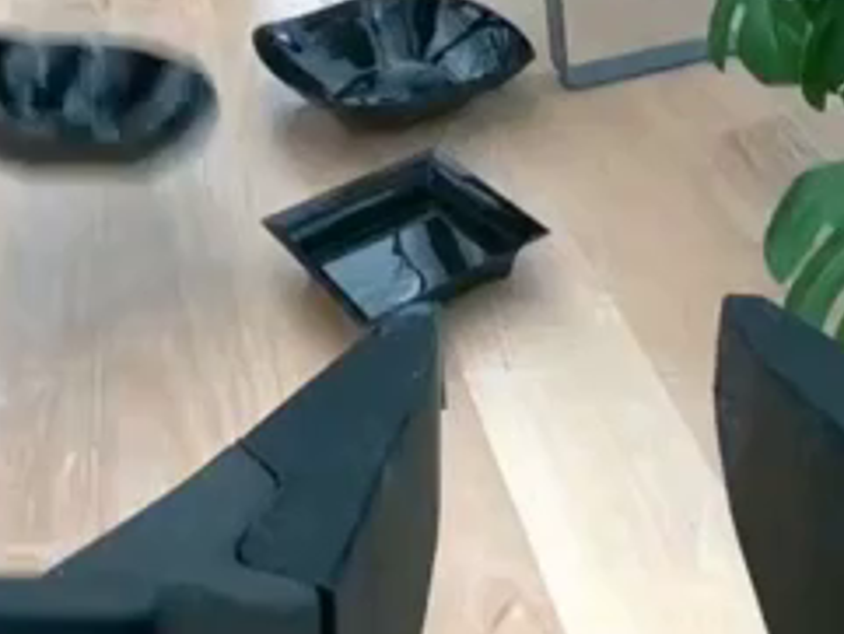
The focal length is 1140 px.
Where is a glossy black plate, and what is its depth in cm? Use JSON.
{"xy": [397, 54], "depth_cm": 41.9}
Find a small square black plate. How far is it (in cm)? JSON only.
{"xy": [411, 232], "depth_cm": 33.7}
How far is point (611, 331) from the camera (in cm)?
30.3
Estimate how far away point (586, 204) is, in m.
0.35
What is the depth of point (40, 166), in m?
0.32
